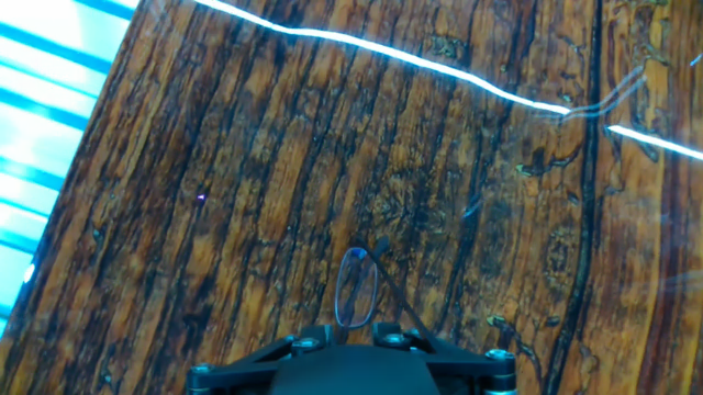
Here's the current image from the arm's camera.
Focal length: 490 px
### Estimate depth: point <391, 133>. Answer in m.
0.339 m, roughly.

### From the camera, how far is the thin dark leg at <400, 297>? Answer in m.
0.318 m.

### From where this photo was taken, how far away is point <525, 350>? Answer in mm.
Close to 324 mm.

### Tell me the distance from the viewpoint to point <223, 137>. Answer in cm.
Approximately 32.4 cm.

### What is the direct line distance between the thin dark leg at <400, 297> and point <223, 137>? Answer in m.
About 0.155 m, straight-line.

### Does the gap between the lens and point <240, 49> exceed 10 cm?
yes

